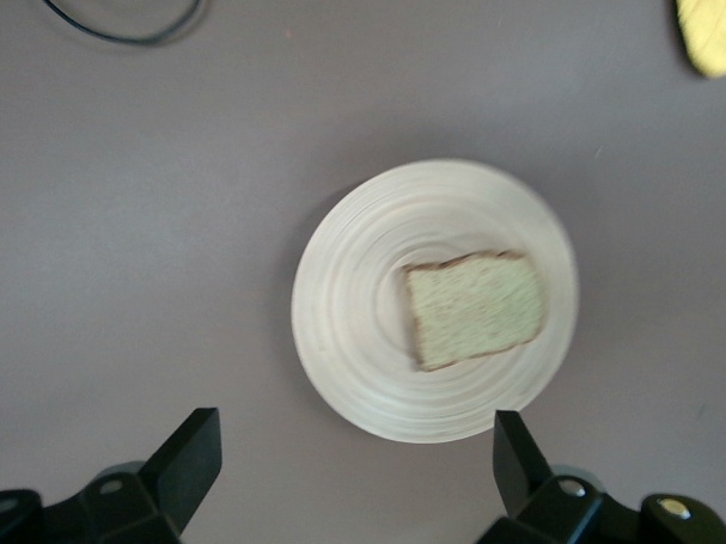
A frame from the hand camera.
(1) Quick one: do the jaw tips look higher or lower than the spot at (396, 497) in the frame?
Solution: In the frame, the jaw tips appear higher than the spot at (396, 497).
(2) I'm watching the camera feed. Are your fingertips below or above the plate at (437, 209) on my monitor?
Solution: The fingertips appear below the plate at (437, 209) in the 2D image.
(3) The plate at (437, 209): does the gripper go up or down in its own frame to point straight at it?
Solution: In gripper coordinates, pointing straight at the plate at (437, 209) requires the gripper to move up.
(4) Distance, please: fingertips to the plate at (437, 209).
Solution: From the fingertips, the distance to the plate at (437, 209) comes to 34.7 centimeters.
